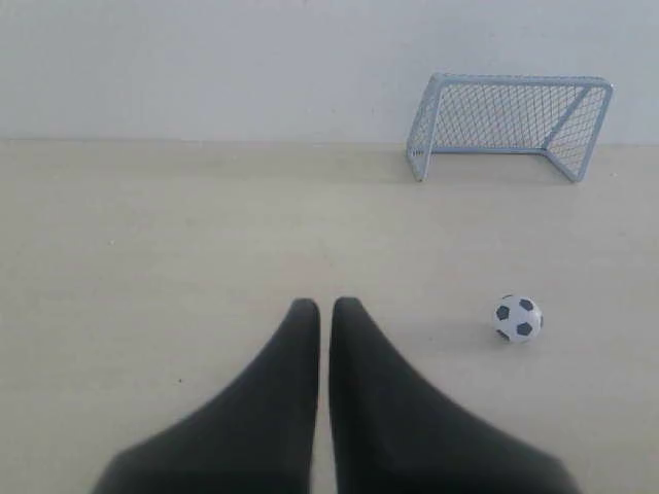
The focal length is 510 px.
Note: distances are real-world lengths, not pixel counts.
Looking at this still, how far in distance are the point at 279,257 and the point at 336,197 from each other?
13.4 cm

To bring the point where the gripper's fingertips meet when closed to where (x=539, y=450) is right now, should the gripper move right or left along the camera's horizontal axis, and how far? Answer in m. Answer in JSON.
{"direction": "right", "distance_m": 0.125}

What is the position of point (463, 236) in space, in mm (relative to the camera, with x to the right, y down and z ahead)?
(137, 12, 510)

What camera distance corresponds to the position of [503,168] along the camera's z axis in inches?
25.78

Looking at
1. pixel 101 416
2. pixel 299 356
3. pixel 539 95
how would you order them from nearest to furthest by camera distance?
pixel 299 356 < pixel 101 416 < pixel 539 95

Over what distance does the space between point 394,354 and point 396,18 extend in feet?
1.847

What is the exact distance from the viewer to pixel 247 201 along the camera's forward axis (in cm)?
55.4

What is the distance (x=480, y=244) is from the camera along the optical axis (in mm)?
498

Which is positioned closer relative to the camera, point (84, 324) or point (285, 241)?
point (84, 324)

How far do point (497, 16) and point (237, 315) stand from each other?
45.1 cm

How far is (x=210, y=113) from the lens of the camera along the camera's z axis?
0.651m

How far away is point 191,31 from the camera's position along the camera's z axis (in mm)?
582

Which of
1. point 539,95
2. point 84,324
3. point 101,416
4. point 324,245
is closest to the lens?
point 101,416

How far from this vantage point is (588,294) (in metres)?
0.438

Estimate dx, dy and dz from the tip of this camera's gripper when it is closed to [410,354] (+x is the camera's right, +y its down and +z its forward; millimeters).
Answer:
(58, 62, 247)

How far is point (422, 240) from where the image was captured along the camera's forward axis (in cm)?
50.1

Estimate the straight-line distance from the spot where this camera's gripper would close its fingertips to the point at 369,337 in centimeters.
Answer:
2.8

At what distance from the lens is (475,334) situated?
1.273 feet

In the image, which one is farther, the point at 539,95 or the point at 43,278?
the point at 539,95

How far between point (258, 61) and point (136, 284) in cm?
31.6

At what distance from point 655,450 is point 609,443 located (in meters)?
0.027

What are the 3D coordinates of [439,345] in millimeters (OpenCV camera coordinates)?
(83, 90, 376)

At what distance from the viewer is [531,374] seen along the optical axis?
0.357 metres

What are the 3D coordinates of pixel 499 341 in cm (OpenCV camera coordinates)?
(13.0, 8.8, 38.4)

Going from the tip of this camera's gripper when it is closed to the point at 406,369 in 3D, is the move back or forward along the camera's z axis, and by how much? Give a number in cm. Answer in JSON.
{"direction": "back", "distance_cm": 3.6}

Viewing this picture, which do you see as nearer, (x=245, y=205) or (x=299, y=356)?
(x=299, y=356)

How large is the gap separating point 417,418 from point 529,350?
0.346 metres
